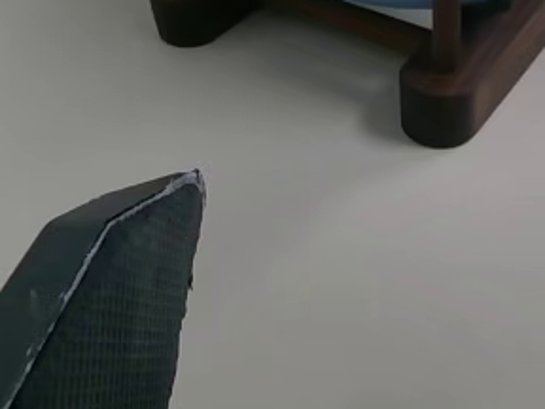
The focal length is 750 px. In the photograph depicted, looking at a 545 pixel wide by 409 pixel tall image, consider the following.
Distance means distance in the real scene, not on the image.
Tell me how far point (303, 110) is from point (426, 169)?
1.62 inches

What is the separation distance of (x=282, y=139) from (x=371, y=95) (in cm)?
3.0

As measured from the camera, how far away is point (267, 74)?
0.731 feet

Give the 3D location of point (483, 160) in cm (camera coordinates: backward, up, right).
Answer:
(-18.7, 1.1, 5.4)

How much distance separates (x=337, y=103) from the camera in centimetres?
21.0

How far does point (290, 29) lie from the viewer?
0.779ft

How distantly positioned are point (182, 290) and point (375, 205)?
9.2cm

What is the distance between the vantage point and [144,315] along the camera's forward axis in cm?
8.4

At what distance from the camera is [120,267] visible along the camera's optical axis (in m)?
0.08

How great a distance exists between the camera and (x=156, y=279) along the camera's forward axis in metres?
0.09

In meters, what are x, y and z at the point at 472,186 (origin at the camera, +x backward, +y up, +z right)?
(-0.181, 0.004, 0.049)

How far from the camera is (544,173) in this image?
0.591 ft

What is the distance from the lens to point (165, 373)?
0.09m

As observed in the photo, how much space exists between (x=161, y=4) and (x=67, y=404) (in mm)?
186

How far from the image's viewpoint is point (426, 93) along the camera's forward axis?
0.19 meters

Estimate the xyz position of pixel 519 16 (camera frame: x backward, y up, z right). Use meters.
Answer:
(-0.203, 0.054, 0.070)

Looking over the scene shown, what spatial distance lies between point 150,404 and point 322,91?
14.2 centimetres

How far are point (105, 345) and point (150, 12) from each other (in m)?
0.20
